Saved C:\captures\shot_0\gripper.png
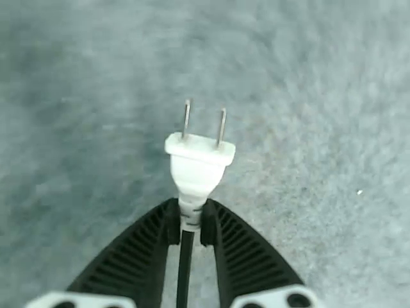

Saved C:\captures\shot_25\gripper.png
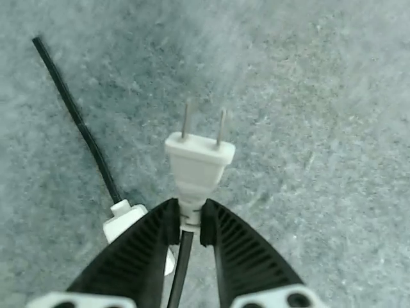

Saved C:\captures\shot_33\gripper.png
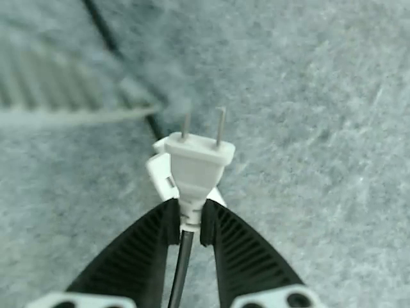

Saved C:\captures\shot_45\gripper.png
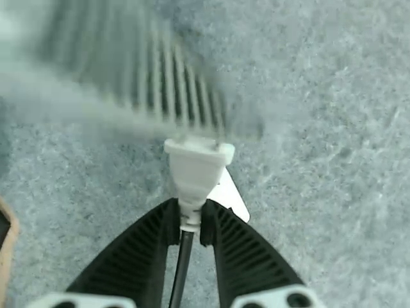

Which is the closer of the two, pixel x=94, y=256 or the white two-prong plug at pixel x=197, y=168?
The white two-prong plug at pixel x=197, y=168

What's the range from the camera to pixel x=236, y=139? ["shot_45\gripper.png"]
0.191 m

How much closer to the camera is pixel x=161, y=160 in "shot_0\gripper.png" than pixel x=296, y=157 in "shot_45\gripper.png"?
0.039 m

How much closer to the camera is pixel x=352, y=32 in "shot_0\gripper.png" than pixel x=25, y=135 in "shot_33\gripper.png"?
0.045 m

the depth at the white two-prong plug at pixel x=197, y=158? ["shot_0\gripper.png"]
0.110 m

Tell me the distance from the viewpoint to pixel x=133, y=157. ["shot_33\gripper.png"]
0.180 m

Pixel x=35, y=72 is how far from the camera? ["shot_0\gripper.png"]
0.149 m

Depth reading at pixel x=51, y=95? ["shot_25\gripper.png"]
0.200 m

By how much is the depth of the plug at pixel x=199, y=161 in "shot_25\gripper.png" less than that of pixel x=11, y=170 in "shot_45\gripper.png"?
0.066 m

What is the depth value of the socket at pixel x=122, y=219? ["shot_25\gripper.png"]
0.185 m

